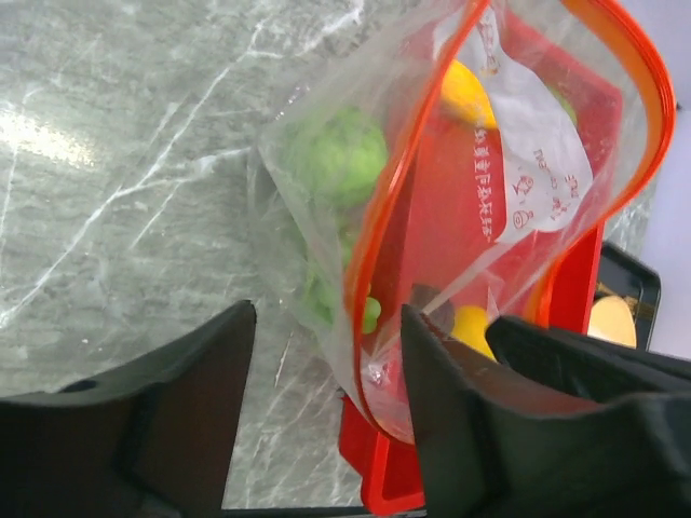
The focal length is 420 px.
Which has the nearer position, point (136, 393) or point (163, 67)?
point (136, 393)

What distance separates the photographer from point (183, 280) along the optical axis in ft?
1.03

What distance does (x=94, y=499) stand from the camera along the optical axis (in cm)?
6.1

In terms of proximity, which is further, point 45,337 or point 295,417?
point 295,417

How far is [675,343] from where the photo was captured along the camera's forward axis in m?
0.68

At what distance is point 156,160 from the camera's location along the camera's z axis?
297 mm

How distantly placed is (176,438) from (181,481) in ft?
0.04

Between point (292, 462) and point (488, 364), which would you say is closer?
point (488, 364)

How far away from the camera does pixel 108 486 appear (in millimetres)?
63

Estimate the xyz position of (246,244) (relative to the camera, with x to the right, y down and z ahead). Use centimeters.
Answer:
(-7.8, -1.4, 33.8)

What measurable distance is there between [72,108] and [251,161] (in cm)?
12.1

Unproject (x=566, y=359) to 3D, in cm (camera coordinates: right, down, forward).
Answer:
(8.0, 3.5, 15.1)

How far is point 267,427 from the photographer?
1.187 ft

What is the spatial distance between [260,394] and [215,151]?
7.89 inches

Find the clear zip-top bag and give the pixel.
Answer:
(518, 162)

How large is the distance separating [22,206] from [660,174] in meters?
0.92

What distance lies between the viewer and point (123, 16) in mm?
278

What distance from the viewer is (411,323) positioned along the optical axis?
4.98 inches
